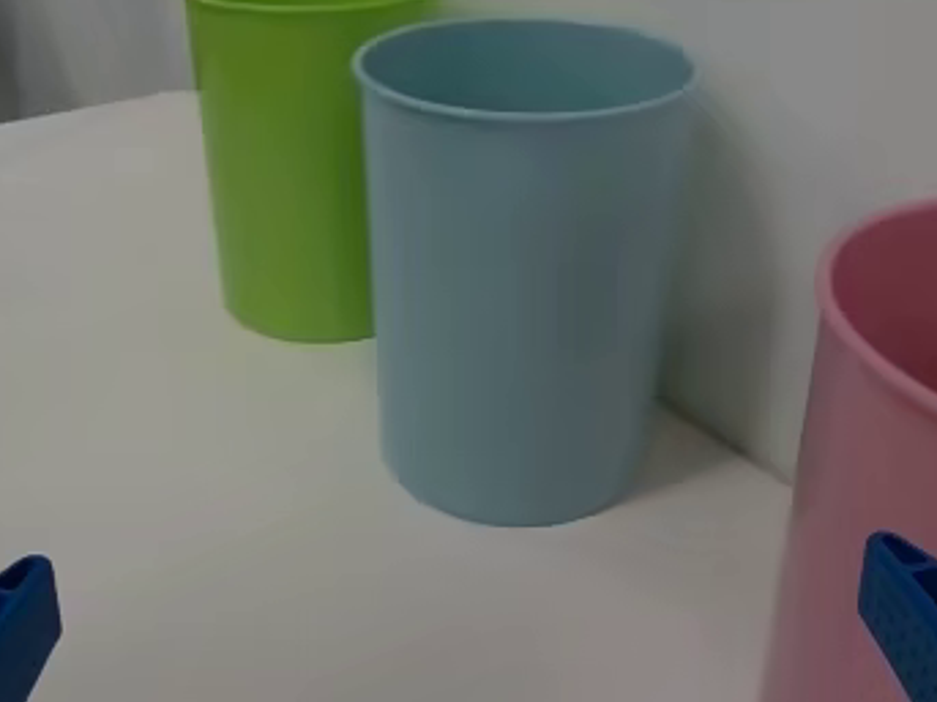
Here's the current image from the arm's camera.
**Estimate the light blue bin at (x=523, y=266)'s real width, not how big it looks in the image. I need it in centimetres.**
14.6 cm

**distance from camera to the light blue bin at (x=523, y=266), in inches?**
18.9 in

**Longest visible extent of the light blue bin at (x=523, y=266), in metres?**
0.266 m

